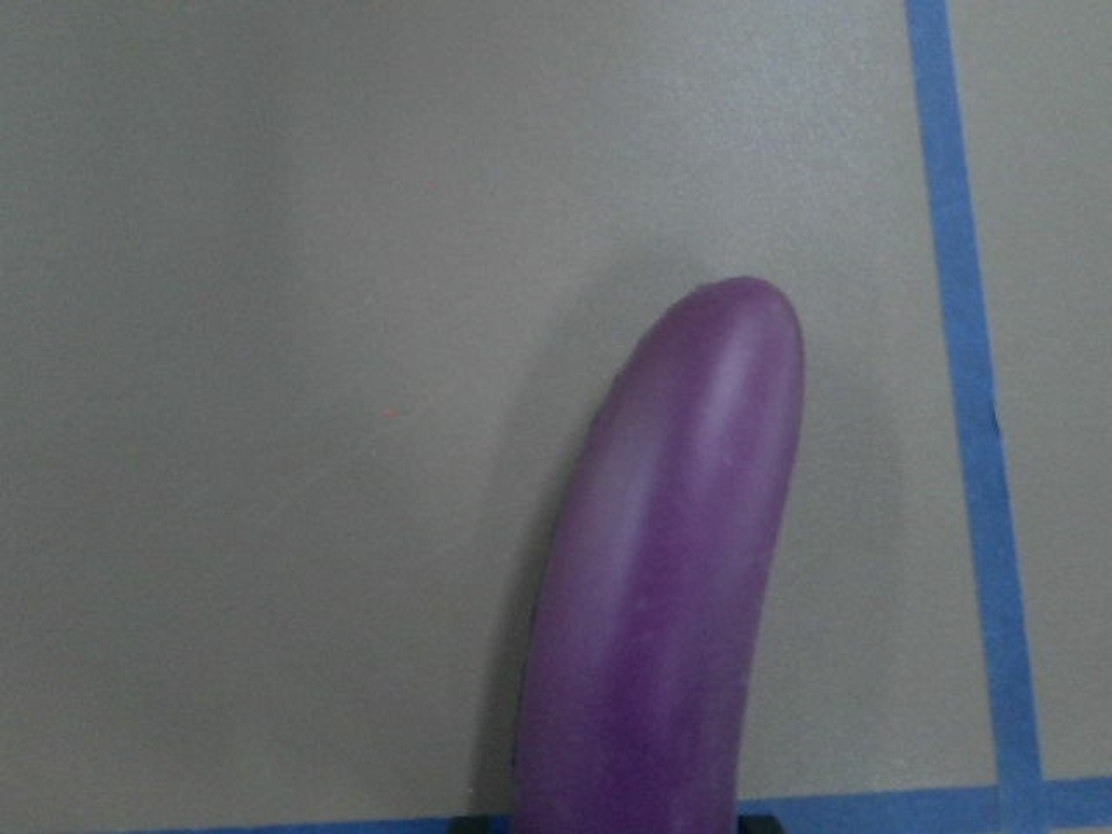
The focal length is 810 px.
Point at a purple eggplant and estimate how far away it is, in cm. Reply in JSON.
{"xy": [647, 621], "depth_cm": 13.4}
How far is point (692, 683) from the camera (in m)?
0.13
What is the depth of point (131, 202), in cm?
17.8
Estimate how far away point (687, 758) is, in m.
0.13
